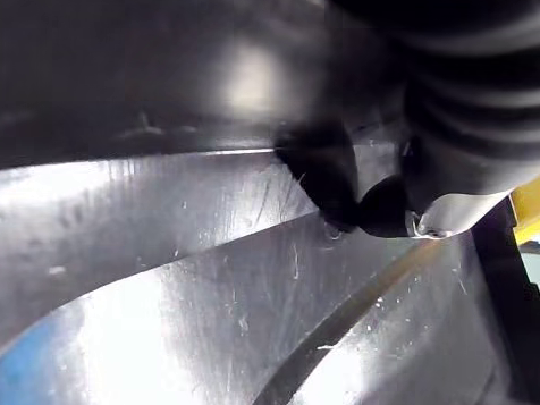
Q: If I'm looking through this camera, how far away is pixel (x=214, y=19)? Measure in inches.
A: 3.6 inches.
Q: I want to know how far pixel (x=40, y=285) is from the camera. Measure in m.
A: 0.098 meters.
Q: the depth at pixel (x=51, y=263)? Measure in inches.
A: 4.0 inches.
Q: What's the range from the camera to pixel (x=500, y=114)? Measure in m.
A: 0.099 meters.
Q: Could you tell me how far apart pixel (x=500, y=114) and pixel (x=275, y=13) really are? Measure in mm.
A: 69 millimeters.
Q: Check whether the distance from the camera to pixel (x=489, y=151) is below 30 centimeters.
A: Yes.
